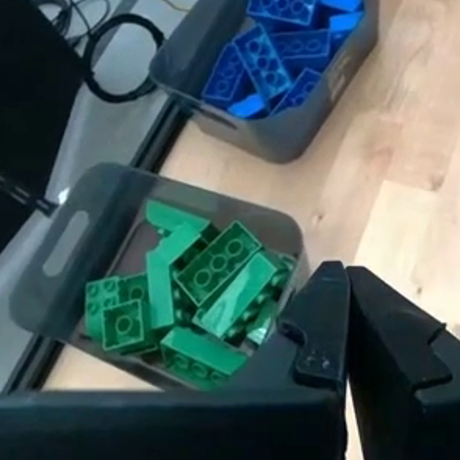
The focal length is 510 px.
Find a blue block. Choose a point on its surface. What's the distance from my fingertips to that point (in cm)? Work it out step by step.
Where the fingertips would meet: at (347, 295), depth: about 11.0 cm
Blue block: at (258, 55), depth: about 47.1 cm
Forward = object depth - fingertip depth = 47.1 - 11.0 = 36.1 cm
Right of the fingertips: about -4.8 cm
Down from the fingertips: about -16.0 cm
Total distance = sqrt(forward^2 + right^2 + down^2) = sqrt(36.1^2 + (-4.8)^2 + (-16.0)^2) = 39.8 cm
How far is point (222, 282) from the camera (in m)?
0.36
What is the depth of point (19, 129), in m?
1.49
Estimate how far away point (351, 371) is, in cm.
9.1
